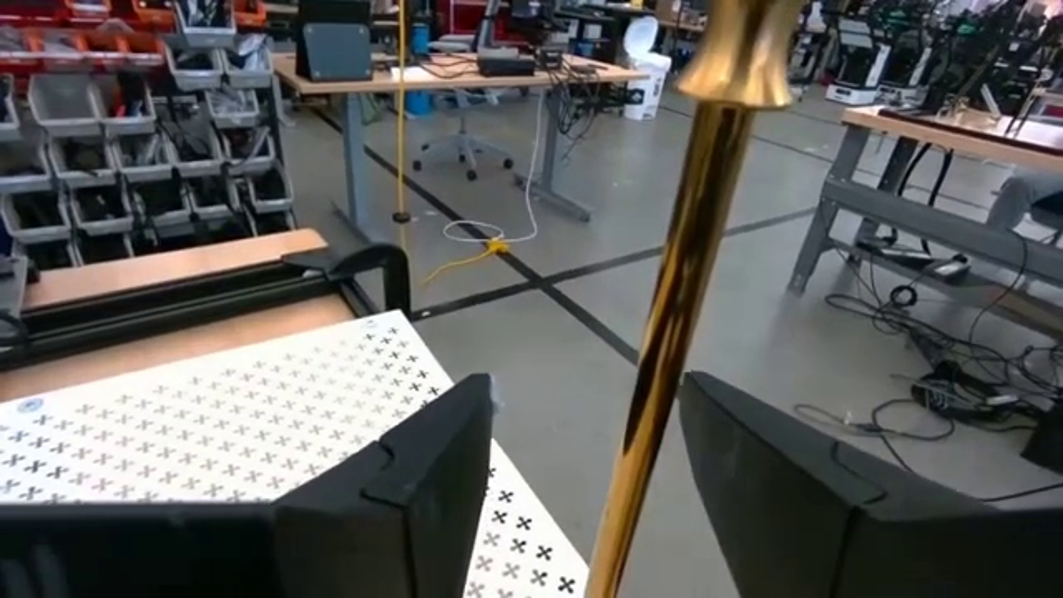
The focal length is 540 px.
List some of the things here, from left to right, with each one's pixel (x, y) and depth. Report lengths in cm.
1. gray storage bin: [10, 122]; 154.7 cm
2. gray storage bin: [25, 166]; 161.7 cm
3. gray storage bin: [52, 221]; 169.1 cm
4. wooden workbench: [55, 288]; 56.4 cm
5. gray storage bin: [63, 105]; 162.7 cm
6. gray storage bin: [77, 161]; 168.1 cm
7. gray storage bin: [95, 211]; 176.0 cm
8. gray storage bin: [140, 158]; 177.8 cm
9. gray storage bin: [140, 117]; 172.9 cm
10. gray storage bin: [156, 201]; 186.9 cm
11. gray storage bin: [191, 70]; 176.8 cm
12. gray storage bin: [228, 108]; 187.6 cm
13. gray storage bin: [244, 151]; 197.6 cm
14. gray storage bin: [249, 63]; 185.7 cm
15. gray storage bin: [269, 191]; 207.3 cm
16. office desk: [460, 73]; 240.1 cm
17. office desk: [881, 205]; 217.0 cm

